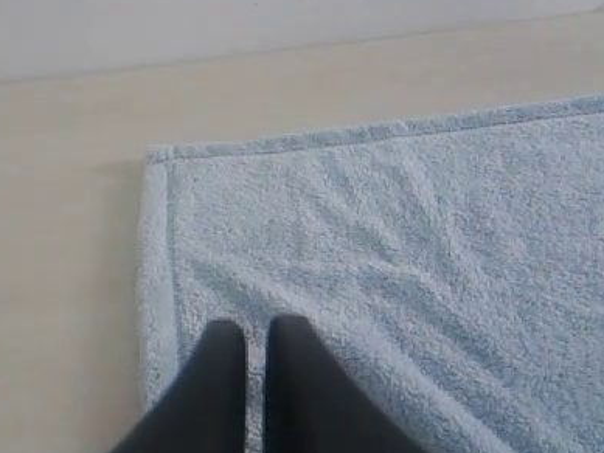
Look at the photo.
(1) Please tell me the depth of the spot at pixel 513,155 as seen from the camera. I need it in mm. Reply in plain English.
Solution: Maybe 482mm.
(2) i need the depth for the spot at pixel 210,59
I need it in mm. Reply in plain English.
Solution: Its depth is about 632mm.
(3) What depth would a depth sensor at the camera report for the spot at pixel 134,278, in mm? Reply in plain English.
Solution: It's 416mm away.
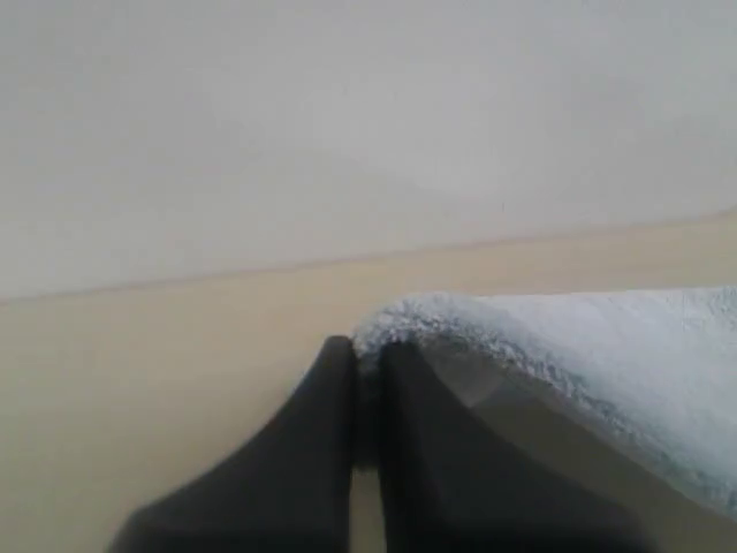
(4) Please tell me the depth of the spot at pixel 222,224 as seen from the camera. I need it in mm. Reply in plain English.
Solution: Maybe 479mm.
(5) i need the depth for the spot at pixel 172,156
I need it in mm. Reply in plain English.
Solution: Its depth is about 437mm.
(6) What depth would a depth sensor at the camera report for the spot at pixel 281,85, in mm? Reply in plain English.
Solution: It's 405mm away.
